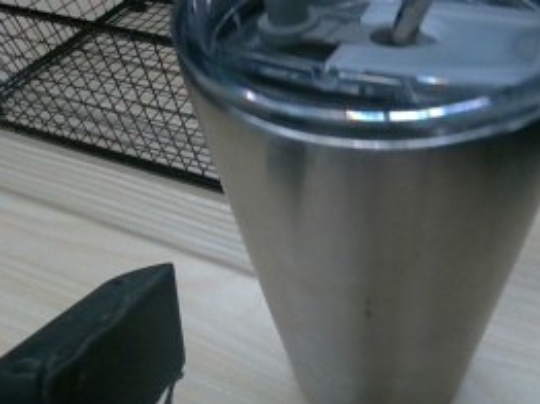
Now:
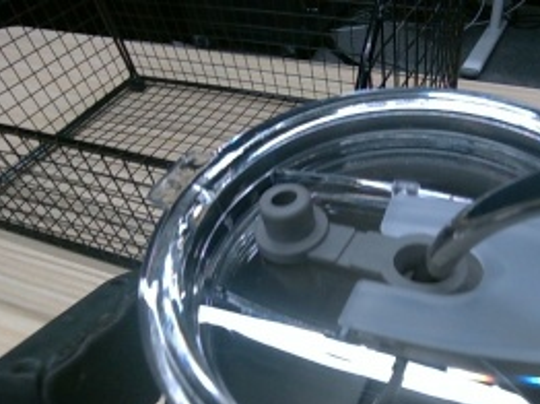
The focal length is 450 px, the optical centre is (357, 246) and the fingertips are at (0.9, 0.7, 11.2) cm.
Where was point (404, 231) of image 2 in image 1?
[378, 21]
